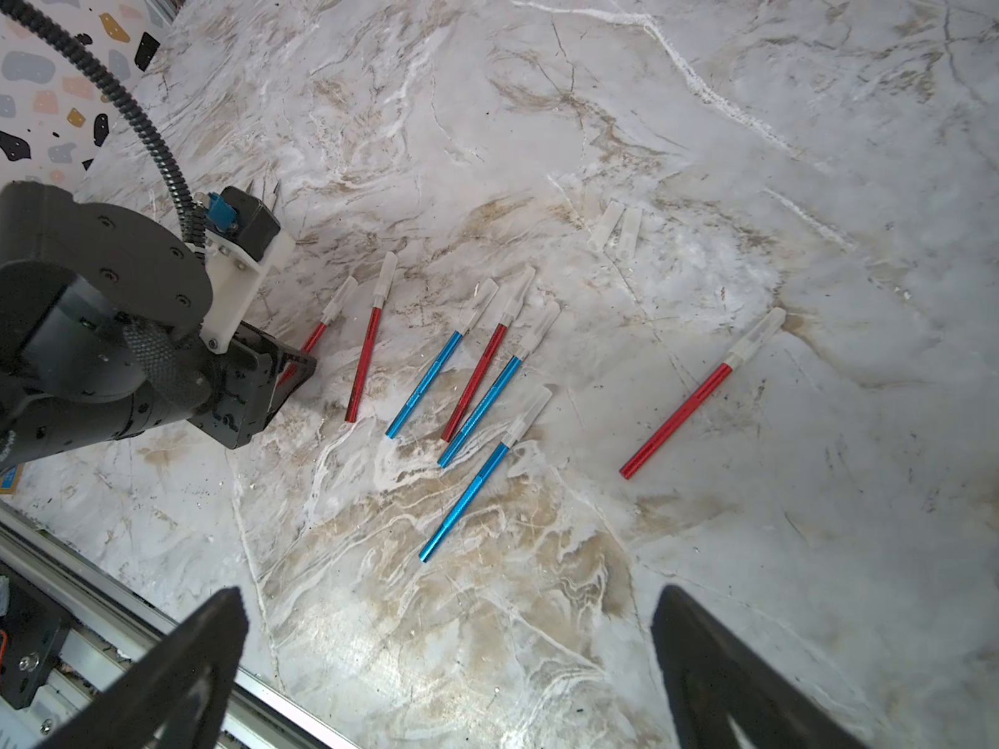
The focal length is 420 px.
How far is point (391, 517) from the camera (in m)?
0.311
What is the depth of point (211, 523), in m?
0.354
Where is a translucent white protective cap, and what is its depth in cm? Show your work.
Pixel: (756, 336)
Edges: (728, 365), (784, 310)
Apparent size = sqrt((784 - 728)^2 + (365 - 310)^2) = 78 px
Real size ≈ 4.7 cm
Depth = focal length * real size / apparent size = 420 * 4.7 / 78 = 25.3 cm
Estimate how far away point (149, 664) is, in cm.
7.1
